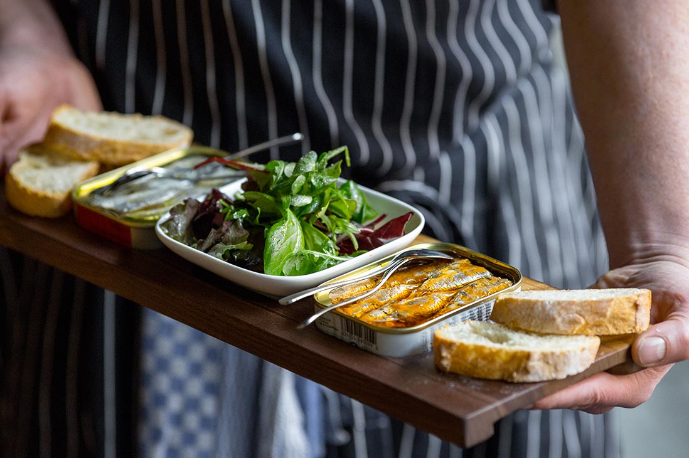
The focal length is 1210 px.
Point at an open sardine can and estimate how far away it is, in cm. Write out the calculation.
Pixel: (421, 327)
Endpoints: (324, 331), (518, 271)
Apparent size = √((518 - 324)² + (331 - 271)²) = 203 px
Physical size ≈ 11.1 cm
Distance = focal length · physical size / apparent size = 1210 · 11.1 / 203 = 66.2 cm
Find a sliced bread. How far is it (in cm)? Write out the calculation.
Pixel: (510, 352)
Endpoints: (434, 347), (594, 357)
Apparent size = √((594 - 434)² + (357 - 347)²) = 160 px
Physical size ≈ 8.2 cm
Distance = focal length · physical size / apparent size = 1210 · 8.2 / 160 = 62.0 cm
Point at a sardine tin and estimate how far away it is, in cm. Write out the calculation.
Pixel: (419, 331)
Endpoints: (325, 333), (520, 275)
Apparent size = √((520 - 325)² + (333 - 275)²) = 203 px
Physical size ≈ 10.9 cm
Distance = focal length · physical size / apparent size = 1210 · 10.9 / 203 = 65.0 cm
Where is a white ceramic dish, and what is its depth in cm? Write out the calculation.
Pixel: (309, 280)
Endpoints: (164, 244), (420, 232)
Apparent size = √((420 - 164)² + (244 - 232)²) = 256 px
Physical size ≈ 15.1 cm
Distance = focal length · physical size / apparent size = 1210 · 15.1 / 256 = 71.4 cm
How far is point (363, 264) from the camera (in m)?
0.710
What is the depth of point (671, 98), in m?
0.793
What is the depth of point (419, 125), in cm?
98.5
